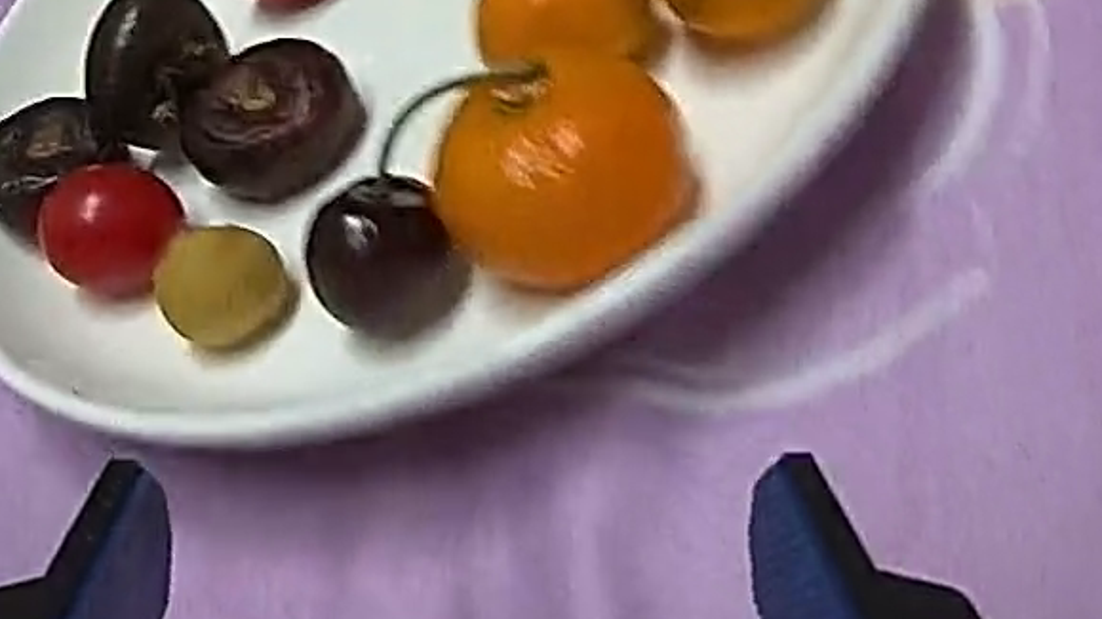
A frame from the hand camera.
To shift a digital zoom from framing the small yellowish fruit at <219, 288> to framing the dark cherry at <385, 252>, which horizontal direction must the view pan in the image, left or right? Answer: right
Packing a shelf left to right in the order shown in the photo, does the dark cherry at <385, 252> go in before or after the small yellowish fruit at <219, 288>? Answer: after
